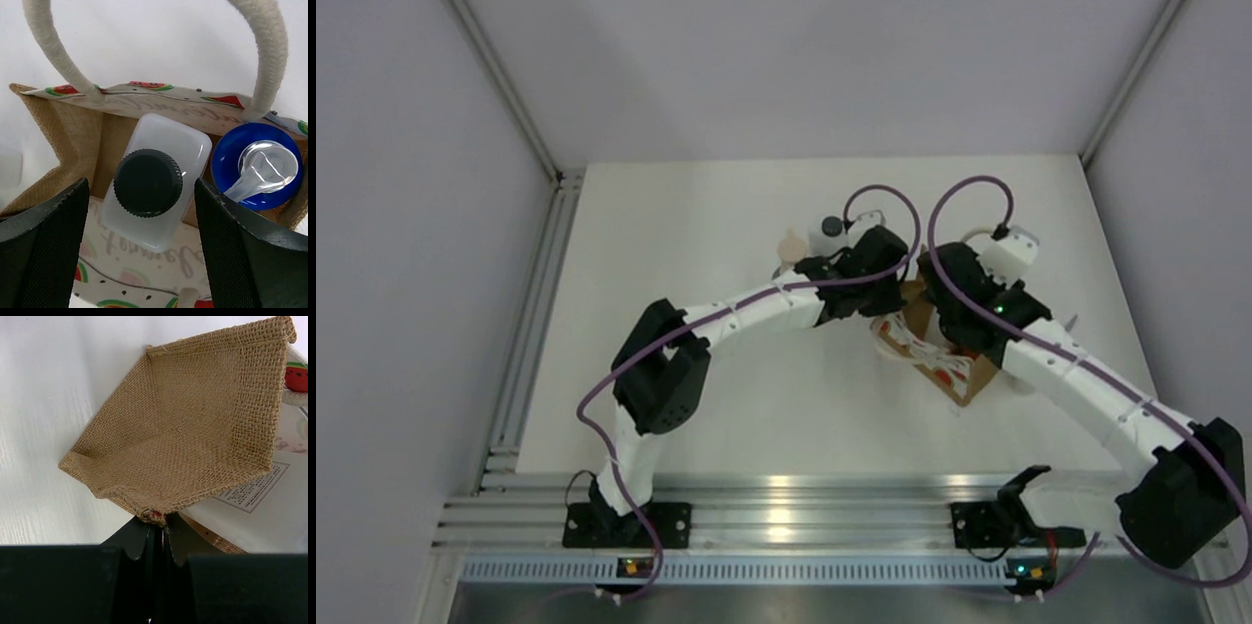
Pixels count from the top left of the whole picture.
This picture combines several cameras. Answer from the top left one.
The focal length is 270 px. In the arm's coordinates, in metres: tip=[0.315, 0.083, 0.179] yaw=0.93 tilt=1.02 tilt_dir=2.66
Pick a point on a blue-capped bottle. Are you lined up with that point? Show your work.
Blue-capped bottle: at (233, 162)
Spot straight below the gripper: (140, 182)
Offset right in the picture ≈ 0.053 m
Offset up in the picture ≈ 0.013 m
Picture right, in the arm's axes = (cos(yaw), sin(yaw)) = (cos(0.93), sin(0.93)) = (0.598, 0.802)
Picture up, in the arm's axes = (-sin(yaw), cos(yaw)) = (-0.802, 0.598)
Move = offset right × picture right + offset up × picture up = 0.053 × (0.598, 0.802) + 0.013 × (-0.802, 0.598) = (0.021, 0.050) m
New position = tip + move = (0.315, 0.083) + (0.021, 0.050) = (0.336, 0.133) m
Distance to move = √(0.021² + 0.050²) = 0.054 m
Lined up (within 0.02 m)? 0.054 ≥ 0.02, so no
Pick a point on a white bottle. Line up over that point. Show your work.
White bottle: at (164, 144)
Spot straight below the gripper: (140, 182)
Offset right in the picture ≈ 0.012 m
Offset up in the picture ≈ 0.022 m
Picture right, in the arm's axes = (cos(yaw), sin(yaw)) = (cos(0.93), sin(0.93)) = (0.598, 0.802)
Picture up, in the arm's axes = (-sin(yaw), cos(yaw)) = (-0.802, 0.598)
Move = offset right × picture right + offset up × picture up = 0.012 × (0.598, 0.802) + 0.022 × (-0.802, 0.598) = (-0.010, 0.023) m
New position = tip + move = (0.315, 0.083) + (-0.010, 0.023) = (0.305, 0.106) m
Distance to move = √((-0.010)² + 0.023²) = 0.025 m
Already lined up (within 0.02 m)? 0.025 ≥ 0.02, so no
